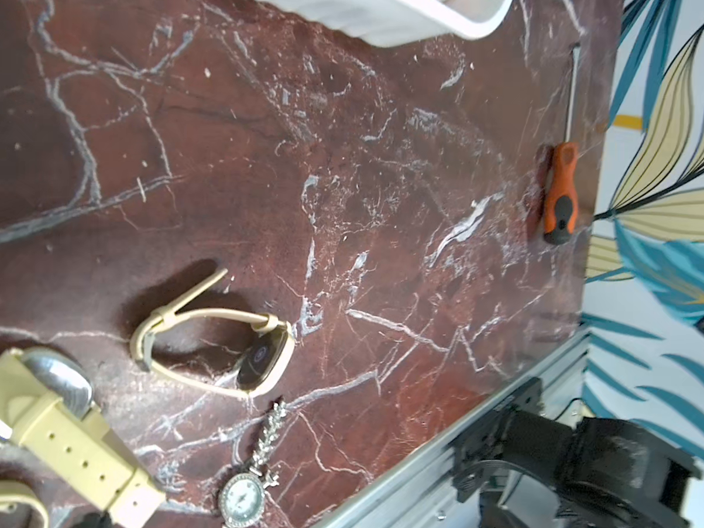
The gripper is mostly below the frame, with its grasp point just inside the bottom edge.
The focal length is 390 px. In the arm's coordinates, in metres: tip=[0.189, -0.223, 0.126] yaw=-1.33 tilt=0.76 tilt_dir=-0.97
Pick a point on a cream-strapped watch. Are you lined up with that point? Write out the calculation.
Cream-strapped watch: pixel (37, 407)
Going straight down, the gripper lands at: (130, 379)
Offset right in the picture: about -0.040 m
Offset up in the picture: about 0.011 m, after correcting for the viewing angle (in raw pixels, the point is below the landing spot)
Picture right, in the arm's axes = (cos(yaw), sin(yaw)) = (cos(-1.33), sin(-1.33)) = (0.238, -0.971)
Picture up, in the arm's axes = (-sin(yaw), cos(yaw)) = (0.971, 0.238)
Move = offset right * picture right + offset up * picture up = -0.040 * (0.238, -0.971) + 0.011 * (0.971, 0.238) = (0.001, 0.041) m
Goal = tip + move = (0.189, -0.223) + (0.001, 0.041) = (0.190, -0.182) m
Distance to move = sqrt(0.001^2 + 0.041^2) = 0.041 m
Lined up (within 0.02 m)? 0.041 >= 0.02, so no
